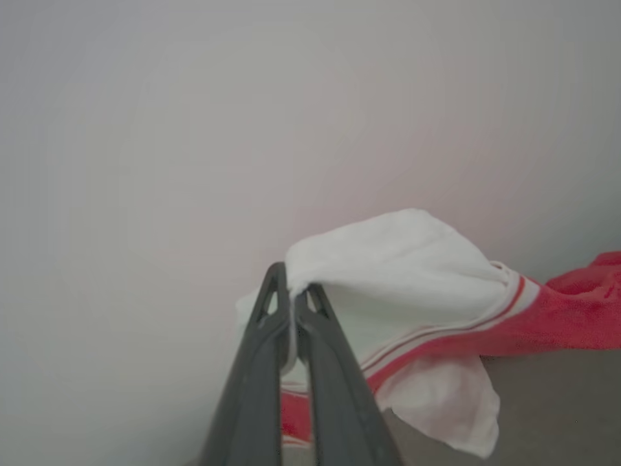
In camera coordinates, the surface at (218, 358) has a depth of 36.2 centimeters.
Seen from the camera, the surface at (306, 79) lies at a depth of 24.5 centimeters.
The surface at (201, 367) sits 36.3 centimeters from the camera.
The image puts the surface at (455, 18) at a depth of 25.1 centimeters.
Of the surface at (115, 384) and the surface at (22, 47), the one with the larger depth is the surface at (115, 384).
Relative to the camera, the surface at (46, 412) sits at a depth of 34.5 centimeters.
